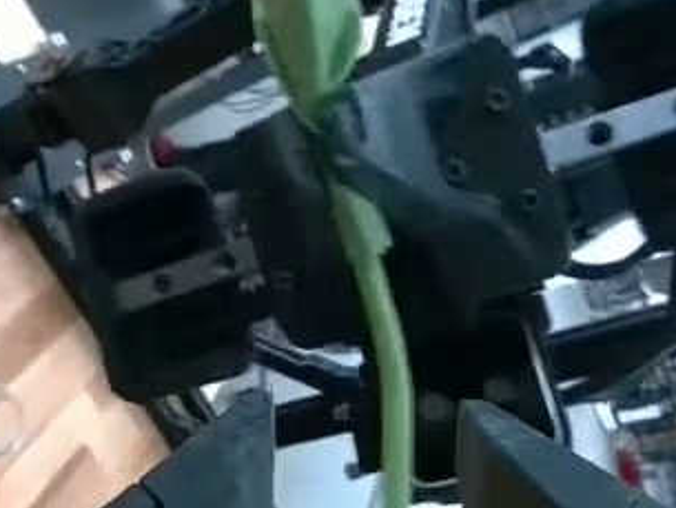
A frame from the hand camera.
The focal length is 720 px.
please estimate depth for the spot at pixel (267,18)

4.6 inches

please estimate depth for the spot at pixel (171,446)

29.6 inches

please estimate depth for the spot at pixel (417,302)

7.7 inches

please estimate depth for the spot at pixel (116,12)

89.6 inches

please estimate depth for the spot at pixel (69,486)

24.4 inches

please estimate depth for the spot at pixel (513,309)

8.0 inches

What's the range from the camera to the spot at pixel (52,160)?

27.1 inches

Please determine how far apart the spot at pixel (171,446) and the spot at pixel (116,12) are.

73.8 inches

